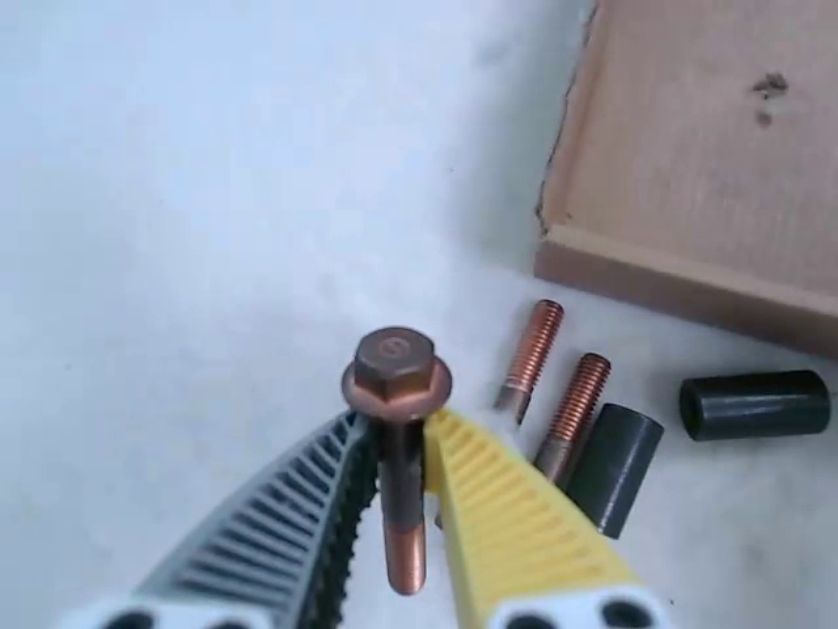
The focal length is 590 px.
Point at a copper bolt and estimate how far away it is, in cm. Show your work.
Position in the image: (545, 317)
Endpoints: (509, 408), (552, 301)
Span in pixels = √((552 - 509)² + (408 - 301)²) = 115 px
Real span ≈ 3.5 cm
Distance from the camera = focal length · real span / span in pixels = 590 · 3.5 / 115 = 18.0 cm
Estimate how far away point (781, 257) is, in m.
0.181
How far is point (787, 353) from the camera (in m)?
0.177
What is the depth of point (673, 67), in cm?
19.5
